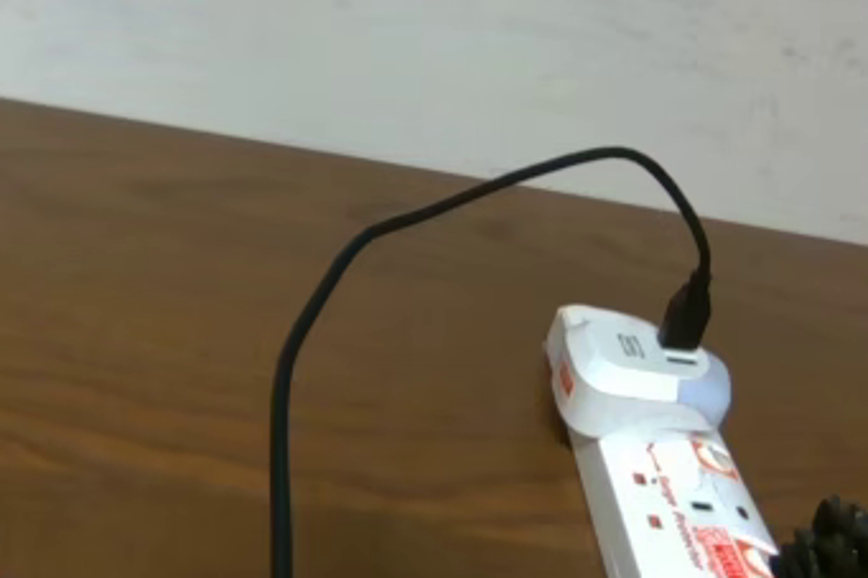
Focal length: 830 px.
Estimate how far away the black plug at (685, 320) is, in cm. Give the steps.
Physical size ≈ 3.6 cm
Edge pixels: (676, 349), (701, 271)
Size in the image = √((701 − 676)² + (349 − 271)²) = 82 px
Distance from the camera = focal length × physical size ÷ size in the image = 830 × 3.6 ÷ 82 = 36.4 cm
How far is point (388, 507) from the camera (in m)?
0.322
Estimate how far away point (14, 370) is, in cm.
35.8
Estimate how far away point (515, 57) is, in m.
0.581
